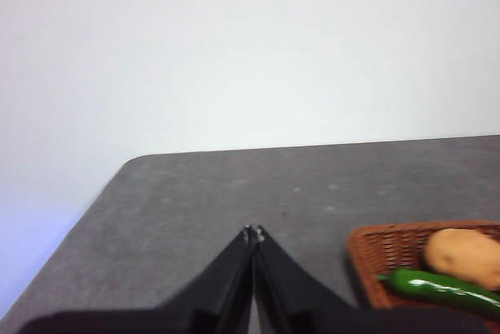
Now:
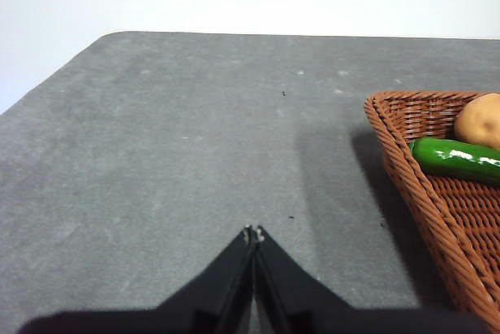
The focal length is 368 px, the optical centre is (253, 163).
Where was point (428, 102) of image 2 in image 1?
[401, 234]
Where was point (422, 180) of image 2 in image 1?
hidden
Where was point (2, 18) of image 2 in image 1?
[39, 153]
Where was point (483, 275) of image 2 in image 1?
out of view
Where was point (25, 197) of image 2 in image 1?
out of view
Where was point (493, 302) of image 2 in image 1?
out of view
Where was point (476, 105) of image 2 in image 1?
[436, 239]
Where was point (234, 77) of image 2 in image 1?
[241, 199]
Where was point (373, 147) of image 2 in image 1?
hidden
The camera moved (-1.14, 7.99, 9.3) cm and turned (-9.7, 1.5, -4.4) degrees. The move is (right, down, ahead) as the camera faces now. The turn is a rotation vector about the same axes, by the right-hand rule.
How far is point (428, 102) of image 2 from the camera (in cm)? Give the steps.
In image 1: (401, 234)
Lens distortion: small
With the camera's turn undone = (401, 234) rotated by (9.7, -1.5, 4.4) degrees = (384, 181)
Shift in y = 181 − 102 = 79 px
Pixels from centre = 181 − 163 = 18 px
Depth = (focal length × move down − pixels from centre × move ahead) / shift = (368 × 7.99 − 18 × 9.3) / 79 = (2940.32 − 167.4) / 79 = 2772.92 / 79 = 35.1 cm
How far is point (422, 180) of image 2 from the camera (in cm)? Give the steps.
In image 1: hidden, so can't triangulate
Depth by eye ≈ 24.3 cm
